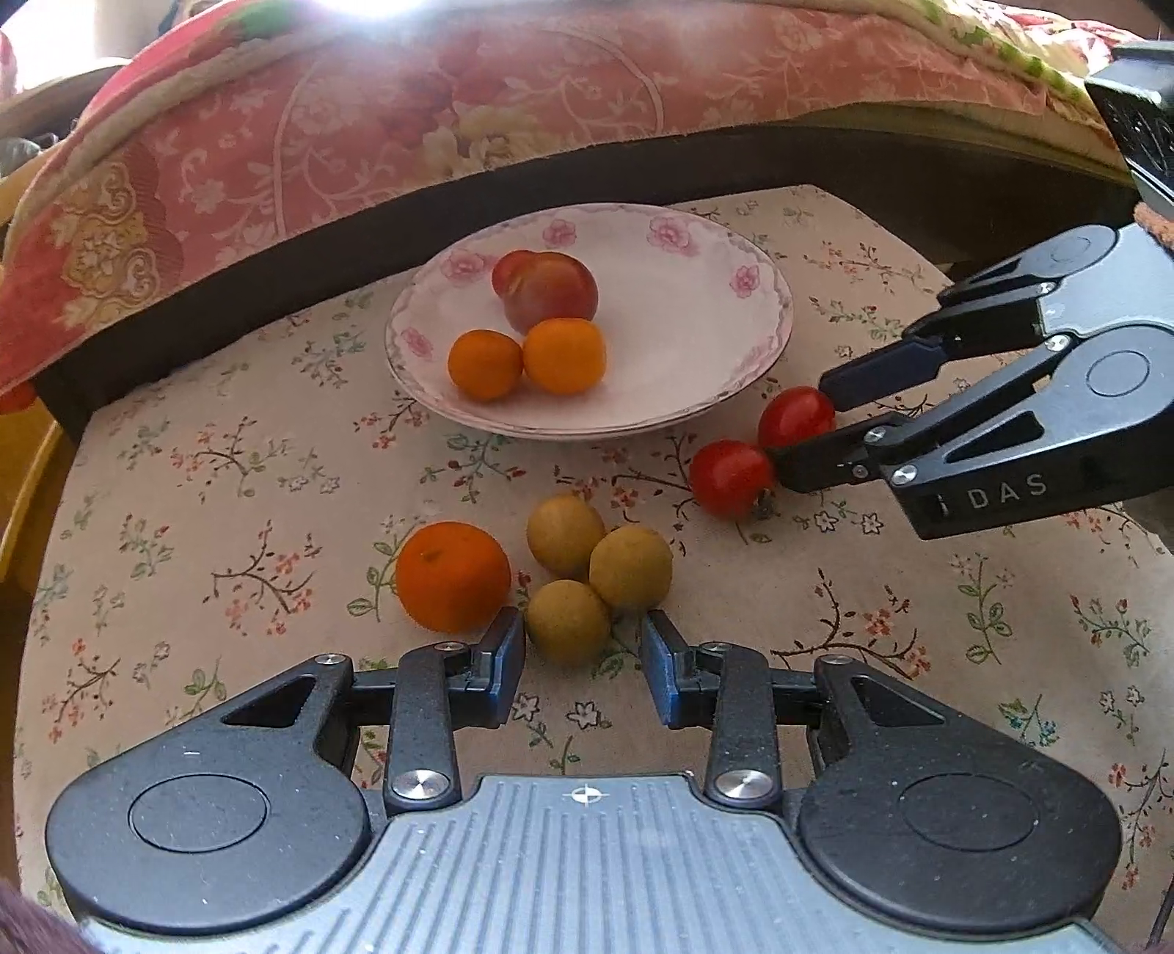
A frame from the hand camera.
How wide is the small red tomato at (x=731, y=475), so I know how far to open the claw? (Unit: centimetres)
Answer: About 3.0 cm
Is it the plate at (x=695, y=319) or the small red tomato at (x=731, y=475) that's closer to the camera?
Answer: The small red tomato
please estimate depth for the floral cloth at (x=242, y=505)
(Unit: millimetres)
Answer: About 215 mm
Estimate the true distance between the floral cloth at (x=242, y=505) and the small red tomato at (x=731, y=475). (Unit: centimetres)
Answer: About 20.8 cm
